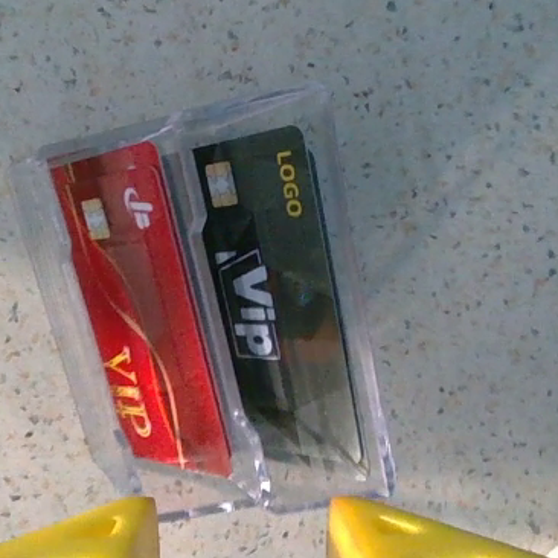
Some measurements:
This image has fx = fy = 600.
Input: fingers to the red card at column 133, row 314 how far
A: 0.148 m
B: 0.275 m
C: 0.080 m
Output: C
Input: fingers to the black card at column 285, row 299 how far
A: 0.067 m
B: 0.035 m
Output: A
